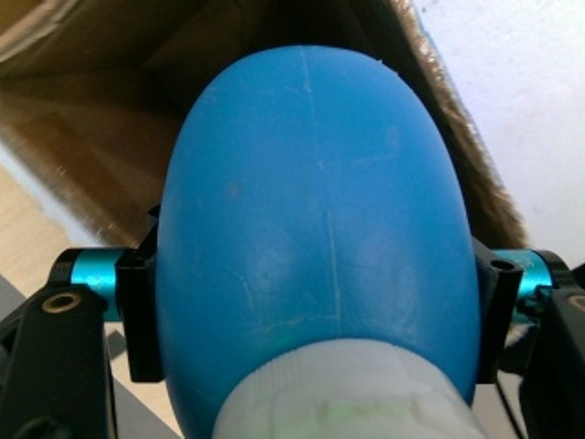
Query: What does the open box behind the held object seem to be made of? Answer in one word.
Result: Cardboard
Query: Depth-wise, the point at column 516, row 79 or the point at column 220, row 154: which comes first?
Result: the point at column 220, row 154
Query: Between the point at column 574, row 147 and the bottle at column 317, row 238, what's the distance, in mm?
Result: 284mm
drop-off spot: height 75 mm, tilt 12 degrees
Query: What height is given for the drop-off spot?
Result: 75 mm
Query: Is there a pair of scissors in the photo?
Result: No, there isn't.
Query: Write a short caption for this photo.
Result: A gripper holds a rounded plastic container over an open box.
